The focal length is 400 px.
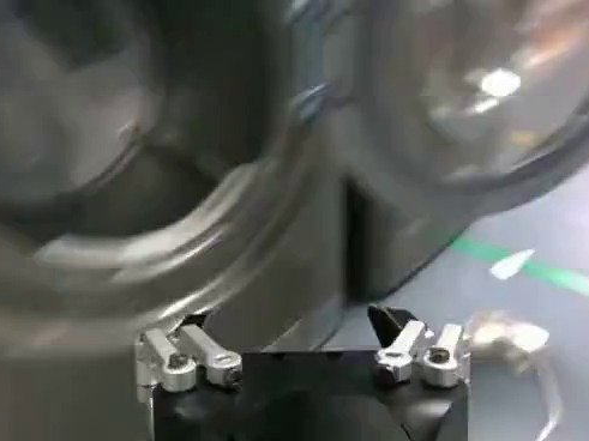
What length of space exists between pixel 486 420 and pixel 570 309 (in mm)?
386

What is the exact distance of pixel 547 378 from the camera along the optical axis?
0.740 metres

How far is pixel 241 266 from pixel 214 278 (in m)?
0.048

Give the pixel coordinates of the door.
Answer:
[497,89]

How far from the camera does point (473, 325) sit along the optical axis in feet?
2.880

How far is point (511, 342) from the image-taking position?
82.6cm

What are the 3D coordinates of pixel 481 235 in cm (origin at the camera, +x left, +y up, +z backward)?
(-55.8, -4.5, -119.6)

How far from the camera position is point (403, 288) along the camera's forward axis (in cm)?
102.0

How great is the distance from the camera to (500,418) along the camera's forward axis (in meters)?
0.675

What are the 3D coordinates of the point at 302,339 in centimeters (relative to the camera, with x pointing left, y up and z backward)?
(-1.6, -23.3, -77.1)

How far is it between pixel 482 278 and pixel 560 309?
0.177 metres

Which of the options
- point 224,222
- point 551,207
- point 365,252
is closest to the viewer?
point 224,222

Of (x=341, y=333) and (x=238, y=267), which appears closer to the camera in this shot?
(x=238, y=267)

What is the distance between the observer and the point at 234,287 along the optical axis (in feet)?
2.007

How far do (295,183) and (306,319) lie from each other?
279mm

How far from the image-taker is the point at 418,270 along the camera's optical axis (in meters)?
1.065

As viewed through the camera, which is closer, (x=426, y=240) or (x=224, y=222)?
(x=224, y=222)

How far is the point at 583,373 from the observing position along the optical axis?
0.745 meters
